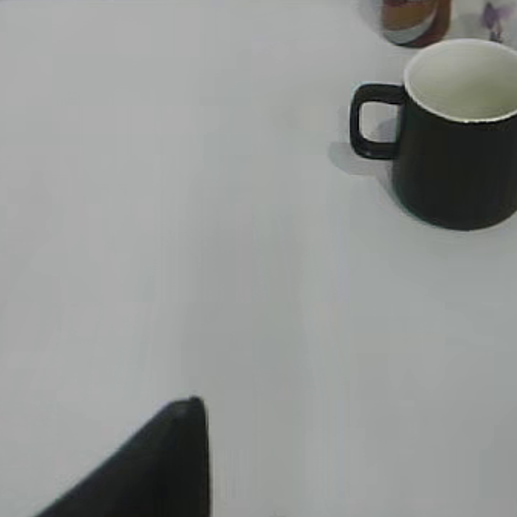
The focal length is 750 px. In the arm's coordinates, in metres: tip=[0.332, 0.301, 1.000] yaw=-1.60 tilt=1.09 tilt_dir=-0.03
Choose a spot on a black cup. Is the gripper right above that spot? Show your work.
Black cup: pixel (461, 154)
Spot straight below the gripper: below the picture
Gap right in the picture ≈ 0.061 m
Gap up in the picture ≈ 0.272 m
Picture right, in the arm's axes = (cos(yaw), sin(yaw)) = (cos(-1.60), sin(-1.60)) = (-0.029, -1.000)
Picture up, in the arm's axes = (-sin(yaw), cos(yaw)) = (1.000, -0.029)
Move = gap right * picture right + gap up * picture up = 0.061 * (-0.029, -1.000) + 0.272 * (1.000, -0.029) = (0.270, -0.069) m
Goal = tip + move = (0.332, 0.301) + (0.270, -0.069) = (0.602, 0.232) m
Distance to move = sqrt(0.270^2 + (-0.069)^2) = 0.279 m
Lined up (within 0.02 m)? 0.279 >= 0.02, so no
